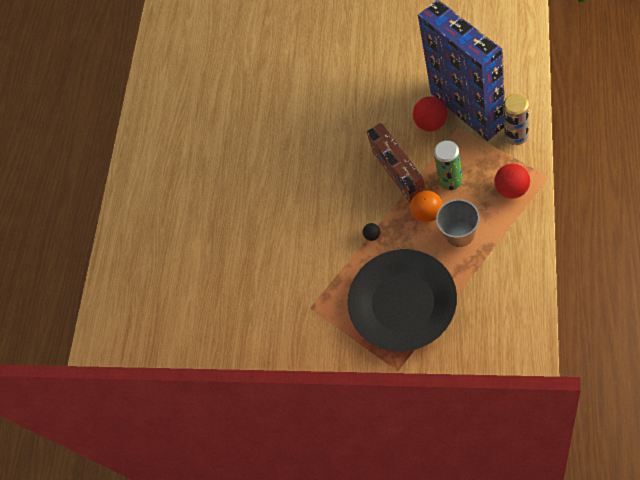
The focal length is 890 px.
The distance from the spot at (278,258) to the box seen at (463,69) is 1.9 feet.
A straight line from the ball seen at (371,231) to the plate seen at (402,300) would be 0.6 feet long.
In the depth comparison of the plate seen at (402,300) and the spot at (554,66), the closer one is the plate seen at (402,300).
Looking at the spot at (602,267) and the box seen at (463,69), what sits nearer the lens is the box seen at (463,69).
Straight-line distance, the spot at (324,245) to the spot at (602,267): 3.4 feet.
Of the spot at (286,428) and the spot at (278,258), the one farther from the camera is the spot at (278,258).
